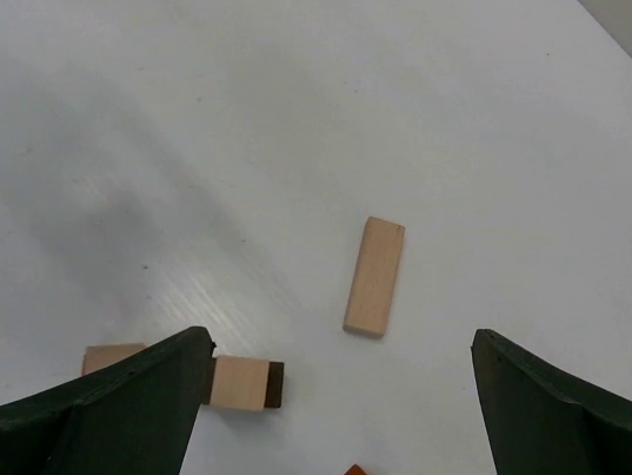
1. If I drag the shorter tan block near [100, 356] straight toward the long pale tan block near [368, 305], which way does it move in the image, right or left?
Right.
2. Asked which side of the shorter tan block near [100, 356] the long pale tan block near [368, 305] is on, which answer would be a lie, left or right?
Left.
